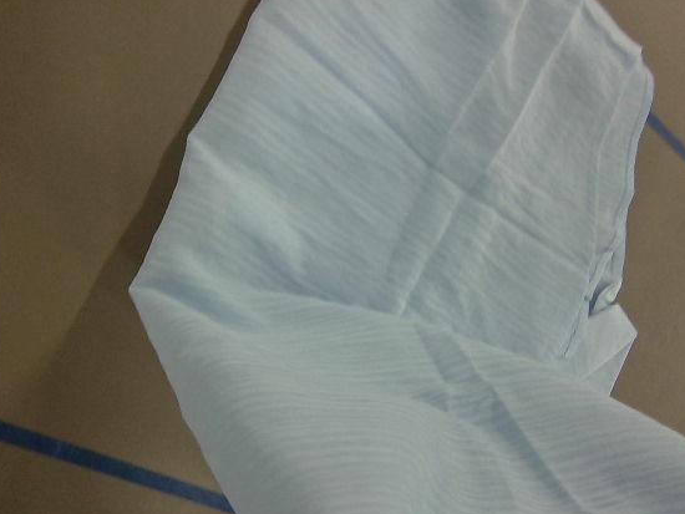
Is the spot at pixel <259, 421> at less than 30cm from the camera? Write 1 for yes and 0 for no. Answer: 1
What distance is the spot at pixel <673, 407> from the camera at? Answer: about 53.7cm
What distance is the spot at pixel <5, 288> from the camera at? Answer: about 29.4cm
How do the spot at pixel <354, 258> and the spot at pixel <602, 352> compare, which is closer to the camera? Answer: the spot at pixel <354, 258>
